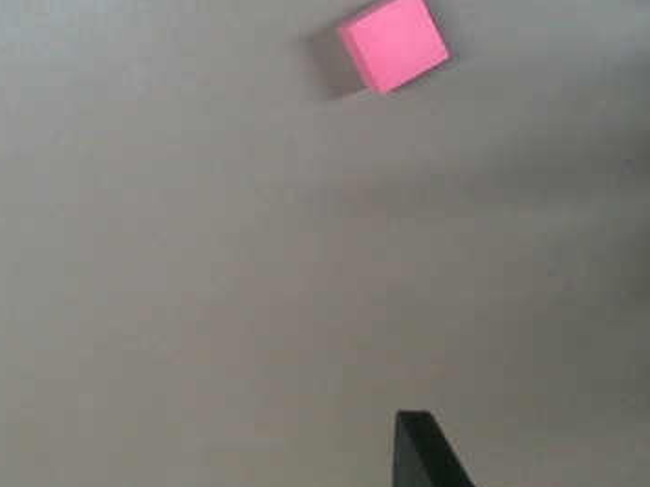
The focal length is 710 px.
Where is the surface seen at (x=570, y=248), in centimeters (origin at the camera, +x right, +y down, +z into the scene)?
(22.0, 0.2, 67.9)

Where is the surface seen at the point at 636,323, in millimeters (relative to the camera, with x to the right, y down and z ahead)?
(286, 72, 709)

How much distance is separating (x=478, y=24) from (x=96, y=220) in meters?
0.374

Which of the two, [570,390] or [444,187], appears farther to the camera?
[570,390]

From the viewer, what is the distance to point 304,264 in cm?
65.4

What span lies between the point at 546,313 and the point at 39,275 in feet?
1.541

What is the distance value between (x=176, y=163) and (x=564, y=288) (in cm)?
37.3

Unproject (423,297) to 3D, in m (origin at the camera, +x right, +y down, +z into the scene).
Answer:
(0.089, 0.048, 0.677)

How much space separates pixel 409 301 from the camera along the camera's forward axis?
676 millimetres

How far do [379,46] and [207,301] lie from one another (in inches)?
10.86

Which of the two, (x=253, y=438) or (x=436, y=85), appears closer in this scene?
(x=436, y=85)

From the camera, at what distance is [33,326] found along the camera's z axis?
642 millimetres

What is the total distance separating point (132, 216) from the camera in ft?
2.039

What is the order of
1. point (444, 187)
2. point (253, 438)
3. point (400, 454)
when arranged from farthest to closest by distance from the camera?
point (253, 438)
point (444, 187)
point (400, 454)

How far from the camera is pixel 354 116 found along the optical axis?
2.029ft

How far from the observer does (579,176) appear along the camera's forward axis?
659 millimetres

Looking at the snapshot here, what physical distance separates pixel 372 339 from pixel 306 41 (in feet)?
0.923

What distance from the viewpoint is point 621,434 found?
2.438 feet

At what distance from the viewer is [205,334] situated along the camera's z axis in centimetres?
66.3

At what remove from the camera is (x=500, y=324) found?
69.4cm

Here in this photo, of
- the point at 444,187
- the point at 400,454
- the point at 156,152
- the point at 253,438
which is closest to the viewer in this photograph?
the point at 400,454

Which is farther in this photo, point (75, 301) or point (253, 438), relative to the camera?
point (253, 438)

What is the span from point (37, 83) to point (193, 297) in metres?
0.237
